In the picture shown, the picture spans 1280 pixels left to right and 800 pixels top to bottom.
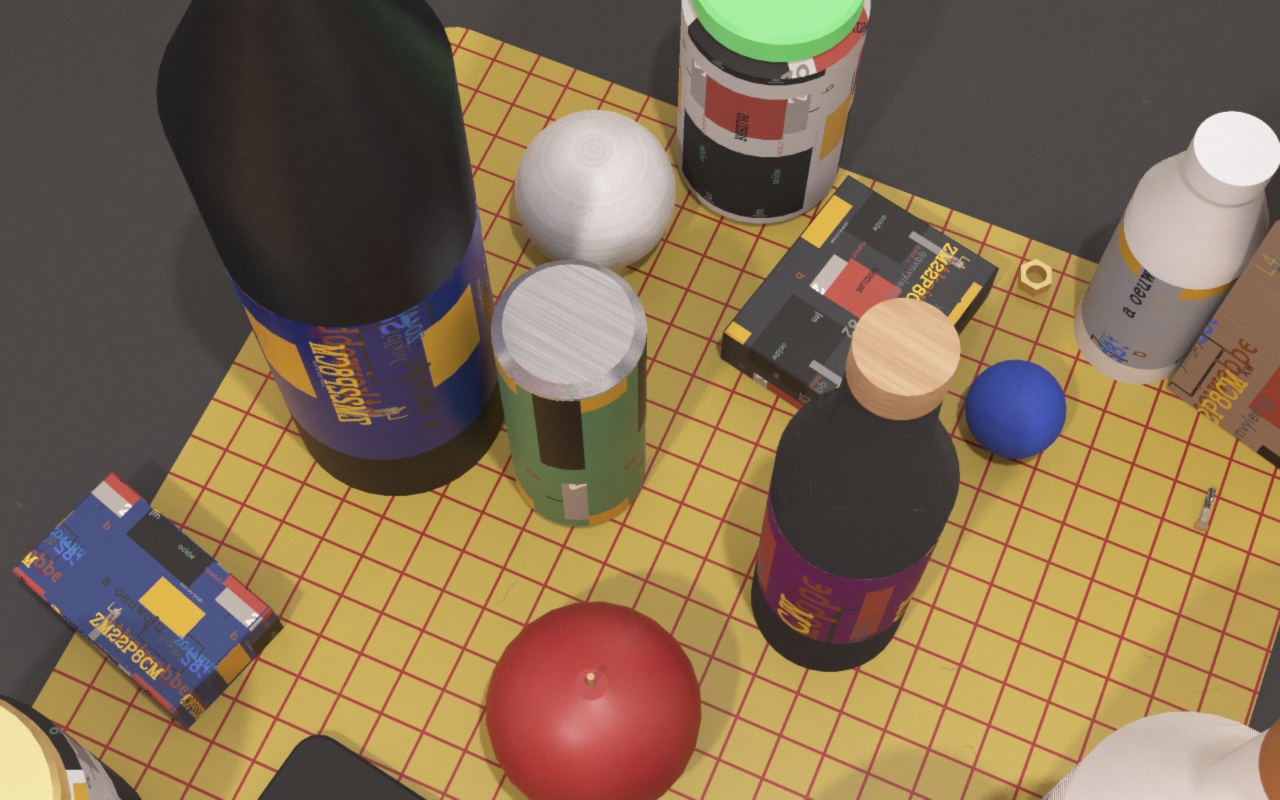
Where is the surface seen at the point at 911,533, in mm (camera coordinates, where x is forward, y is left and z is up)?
(567, -85, -42)

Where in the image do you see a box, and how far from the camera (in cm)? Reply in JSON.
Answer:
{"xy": [842, 285], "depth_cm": 73.6}

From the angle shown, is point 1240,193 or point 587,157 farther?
point 587,157

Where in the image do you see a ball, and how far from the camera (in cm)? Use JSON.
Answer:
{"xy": [1015, 409], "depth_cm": 70.2}

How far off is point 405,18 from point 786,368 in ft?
0.85

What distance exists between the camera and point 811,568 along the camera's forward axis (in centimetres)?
59.8

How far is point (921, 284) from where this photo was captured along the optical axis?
2.415 ft

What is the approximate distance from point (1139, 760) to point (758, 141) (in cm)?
32.0

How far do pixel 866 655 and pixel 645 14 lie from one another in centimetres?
31.7

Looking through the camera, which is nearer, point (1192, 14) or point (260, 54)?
point (260, 54)

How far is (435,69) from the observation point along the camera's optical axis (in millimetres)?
523

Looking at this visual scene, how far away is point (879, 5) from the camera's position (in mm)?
826

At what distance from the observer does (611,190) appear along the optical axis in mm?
714

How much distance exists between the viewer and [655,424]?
740 mm

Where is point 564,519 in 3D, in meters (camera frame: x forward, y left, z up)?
(0.712, 0.030, -0.047)

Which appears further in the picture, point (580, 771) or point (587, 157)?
point (587, 157)

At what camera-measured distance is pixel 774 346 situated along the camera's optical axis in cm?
72.5

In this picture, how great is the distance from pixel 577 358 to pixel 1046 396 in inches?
8.10

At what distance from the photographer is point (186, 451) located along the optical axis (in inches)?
28.96
